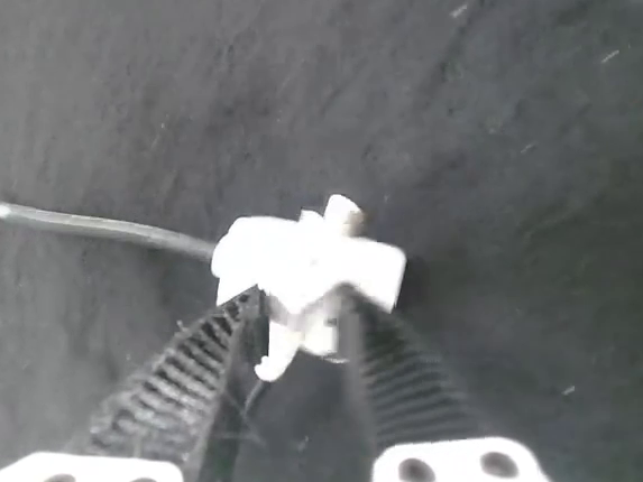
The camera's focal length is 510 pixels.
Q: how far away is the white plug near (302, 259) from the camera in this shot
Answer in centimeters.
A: Depth: 13.0 centimeters.
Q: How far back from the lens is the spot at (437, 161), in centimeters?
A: It's 13.7 centimeters away.
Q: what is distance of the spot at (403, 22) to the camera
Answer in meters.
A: 0.138 meters or so.
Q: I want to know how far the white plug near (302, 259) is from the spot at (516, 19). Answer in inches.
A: It comes to 3.1 inches.
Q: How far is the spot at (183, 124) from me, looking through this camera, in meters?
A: Its depth is about 0.175 meters.
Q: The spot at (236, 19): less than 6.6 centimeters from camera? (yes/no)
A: no
